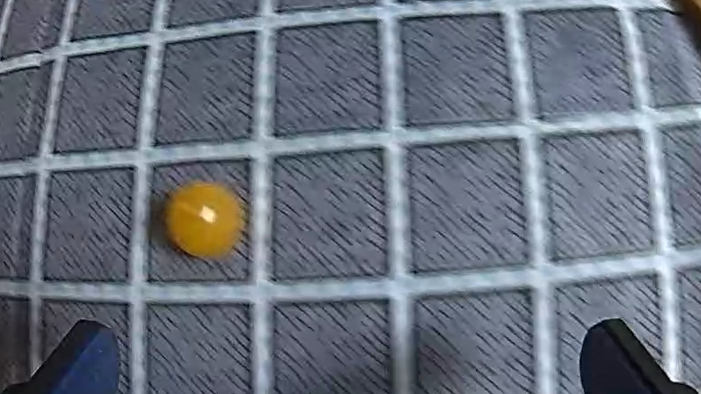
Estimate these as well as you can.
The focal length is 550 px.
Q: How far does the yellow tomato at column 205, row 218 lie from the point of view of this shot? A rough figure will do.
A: 15 cm.
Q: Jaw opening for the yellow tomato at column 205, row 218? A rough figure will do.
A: 2 cm.
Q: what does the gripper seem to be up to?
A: probably going to pick up a small round thing
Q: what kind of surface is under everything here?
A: grey cloth with pale grid lines
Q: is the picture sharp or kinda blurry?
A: a bit blurry
